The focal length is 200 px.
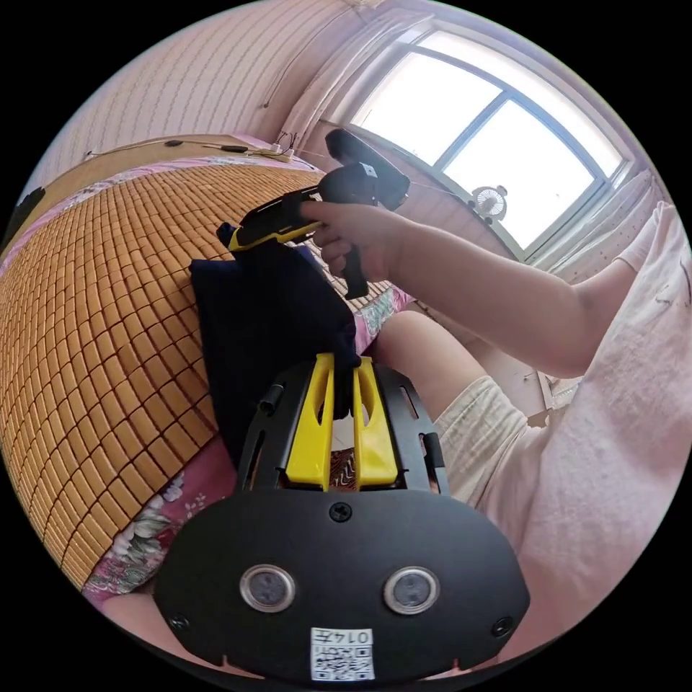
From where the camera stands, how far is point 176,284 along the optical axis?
0.24 metres

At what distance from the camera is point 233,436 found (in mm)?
190

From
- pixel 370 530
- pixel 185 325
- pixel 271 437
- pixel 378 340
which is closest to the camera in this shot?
pixel 370 530

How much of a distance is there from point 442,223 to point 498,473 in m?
1.98

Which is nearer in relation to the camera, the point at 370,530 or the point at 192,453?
the point at 370,530

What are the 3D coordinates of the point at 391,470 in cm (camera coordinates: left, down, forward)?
(-1.4, 4.0, 6.2)

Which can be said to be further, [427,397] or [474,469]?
[427,397]

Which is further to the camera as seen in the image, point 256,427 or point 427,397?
point 427,397

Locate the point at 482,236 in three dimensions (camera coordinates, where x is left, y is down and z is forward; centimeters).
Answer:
(-116.4, -102.6, 137.1)

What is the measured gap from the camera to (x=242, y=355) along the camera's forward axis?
0.22 metres

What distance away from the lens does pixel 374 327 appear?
46.5cm

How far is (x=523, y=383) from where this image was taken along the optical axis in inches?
35.97

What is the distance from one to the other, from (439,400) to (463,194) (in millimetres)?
1933

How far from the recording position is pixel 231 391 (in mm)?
205

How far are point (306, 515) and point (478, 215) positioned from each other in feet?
6.70

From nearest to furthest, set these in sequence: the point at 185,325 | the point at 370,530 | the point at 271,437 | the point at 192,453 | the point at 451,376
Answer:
the point at 370,530
the point at 271,437
the point at 192,453
the point at 185,325
the point at 451,376

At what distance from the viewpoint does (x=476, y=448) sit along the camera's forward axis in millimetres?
198

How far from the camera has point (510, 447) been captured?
163 mm

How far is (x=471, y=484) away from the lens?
0.17 metres

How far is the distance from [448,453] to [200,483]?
0.966 feet

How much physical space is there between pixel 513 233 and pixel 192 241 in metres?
2.17

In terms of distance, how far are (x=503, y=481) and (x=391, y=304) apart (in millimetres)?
480

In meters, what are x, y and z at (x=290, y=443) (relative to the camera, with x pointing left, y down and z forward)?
(0.022, 0.033, 0.069)
